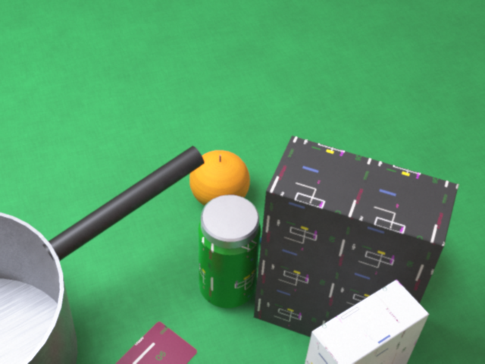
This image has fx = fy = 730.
Which is the closer of the two, the box near column 345, row 233 or point column 37, row 274?
the box near column 345, row 233
How far off is point column 358, row 192 from whoever took this picture? Give it in cm.
approximately 60.4 cm
How much distance separates the camera from the jar near column 228, row 251? Give it in cm.
approximately 68.5 cm
depth of point column 13, row 355
Give it in cm.
approximately 71.6 cm
